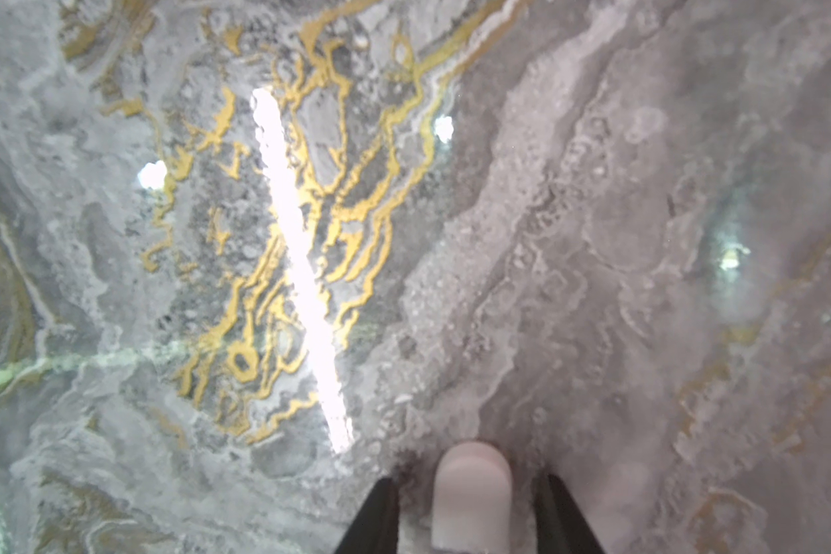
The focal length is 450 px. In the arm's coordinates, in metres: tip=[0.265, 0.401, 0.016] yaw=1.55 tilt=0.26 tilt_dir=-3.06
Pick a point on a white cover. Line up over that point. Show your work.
White cover: pixel (471, 501)
Spot straight below the gripper: (465, 505)
Offset right in the image ≈ 0.001 m
Offset up in the image ≈ 0.004 m
Image right, in the arm's axes = (cos(yaw), sin(yaw)) = (cos(1.55), sin(1.55)) = (0.021, 1.000)
Image up, in the arm's axes = (-sin(yaw), cos(yaw)) = (-1.000, 0.021)
Move = offset right * image right + offset up * image up = 0.001 * (0.021, 1.000) + 0.004 * (-1.000, 0.021) = (-0.004, 0.001) m
Goal = tip + move = (0.265, 0.401) + (-0.004, 0.001) = (0.261, 0.402) m
Distance to move = sqrt((-0.004)^2 + 0.001^2) = 0.004 m
Lined up already (within 0.02 m)? 0.004 < 0.02, so yes
